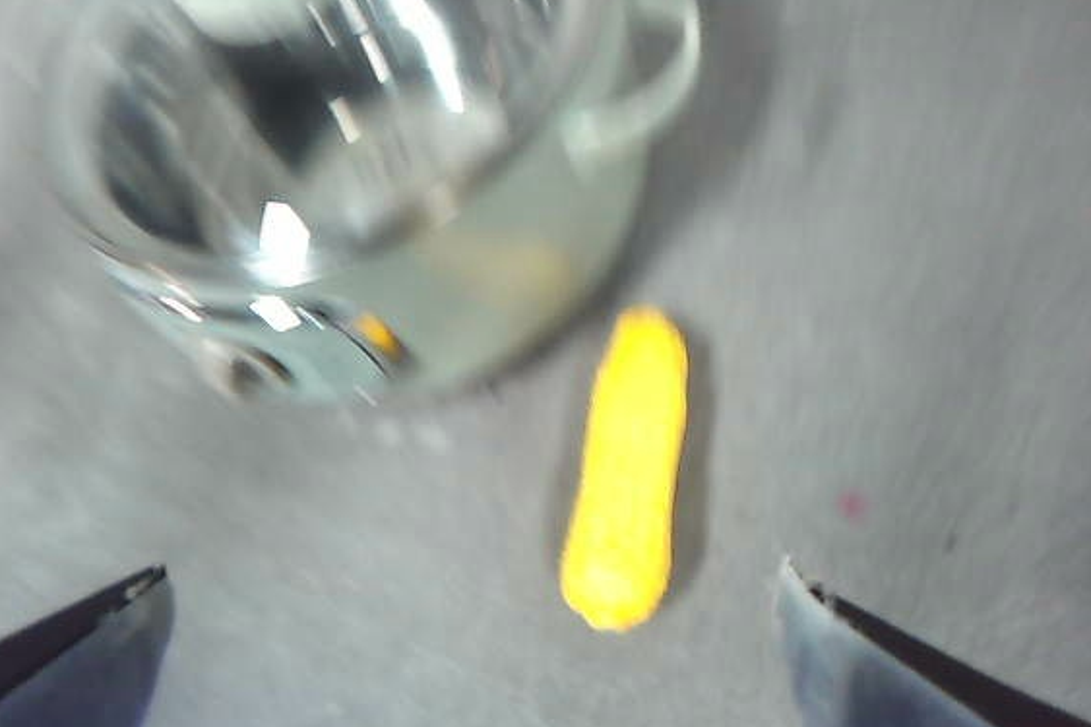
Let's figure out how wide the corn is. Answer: roughly 41 mm
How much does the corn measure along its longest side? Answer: It comes to about 143 mm.
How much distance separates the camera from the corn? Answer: Close to 355 mm.
